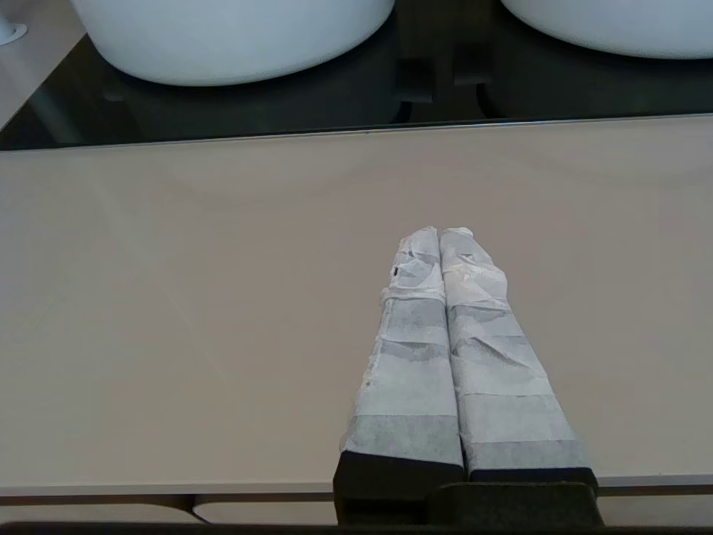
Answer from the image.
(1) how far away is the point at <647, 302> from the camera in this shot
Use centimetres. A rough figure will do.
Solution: approx. 26 cm
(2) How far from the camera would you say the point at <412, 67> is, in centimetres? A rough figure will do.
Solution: approx. 45 cm
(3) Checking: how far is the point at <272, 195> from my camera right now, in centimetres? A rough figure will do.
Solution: approx. 36 cm
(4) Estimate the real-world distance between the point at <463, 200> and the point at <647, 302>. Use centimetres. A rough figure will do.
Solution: approx. 13 cm
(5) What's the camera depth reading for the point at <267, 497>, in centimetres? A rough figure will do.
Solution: approx. 23 cm
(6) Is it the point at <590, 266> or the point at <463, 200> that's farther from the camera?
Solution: the point at <463, 200>
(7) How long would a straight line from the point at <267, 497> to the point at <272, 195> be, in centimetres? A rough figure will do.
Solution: approx. 21 cm
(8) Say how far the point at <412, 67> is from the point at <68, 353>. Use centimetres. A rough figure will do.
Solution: approx. 36 cm
